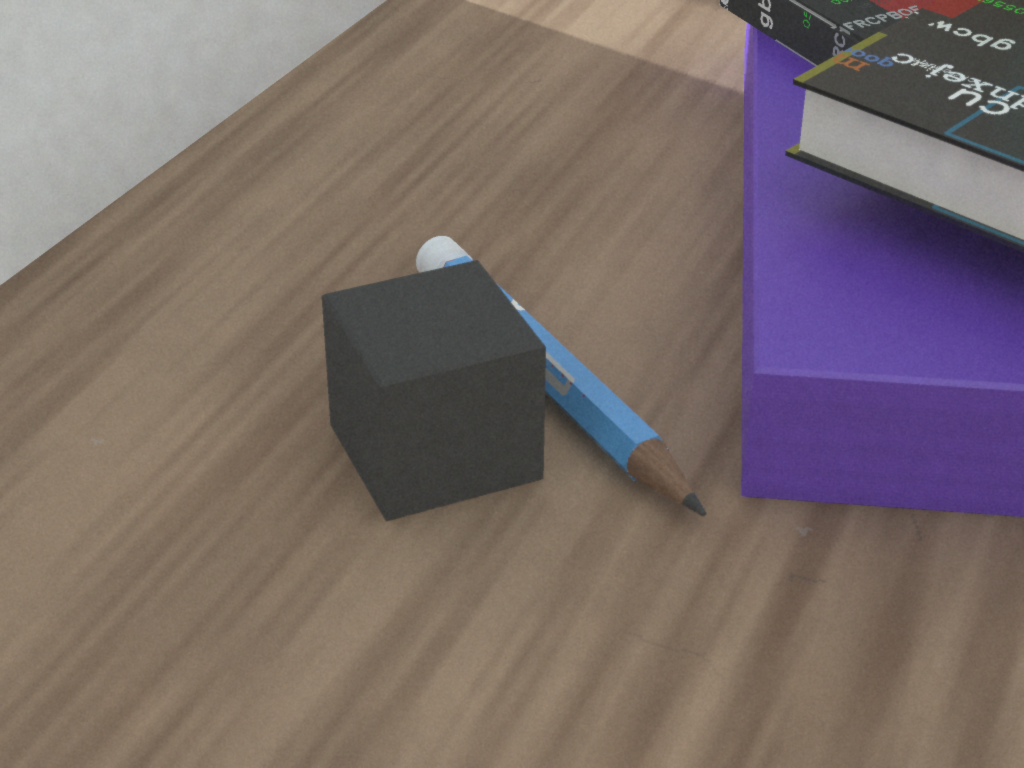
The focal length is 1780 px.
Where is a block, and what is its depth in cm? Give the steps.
Position in the image: (435, 388)
Edge pixels: (413, 274), (463, 500)
Apparent size = √((463 − 413)² + (500 − 274)²) = 231 px
Actual size ≈ 3.9 cm
Depth = focal length × actual size / apparent size = 1780 × 3.9 / 231 = 30.1 cm
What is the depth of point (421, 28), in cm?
44.7
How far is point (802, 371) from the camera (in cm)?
28.2
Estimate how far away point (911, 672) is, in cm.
26.5
